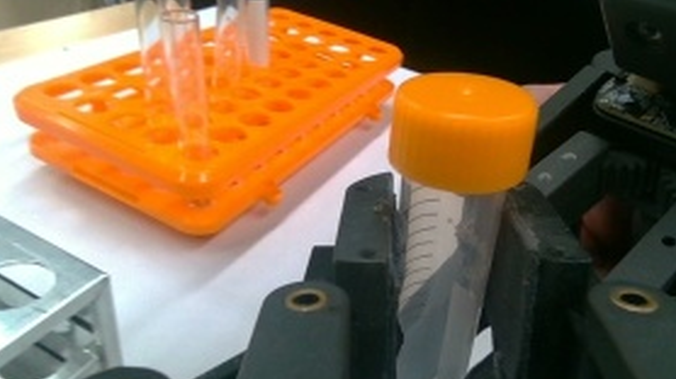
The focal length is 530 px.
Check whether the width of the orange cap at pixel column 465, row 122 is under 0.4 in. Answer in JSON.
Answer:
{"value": false}
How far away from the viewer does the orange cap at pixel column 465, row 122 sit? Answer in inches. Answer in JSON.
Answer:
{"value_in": 3.0}
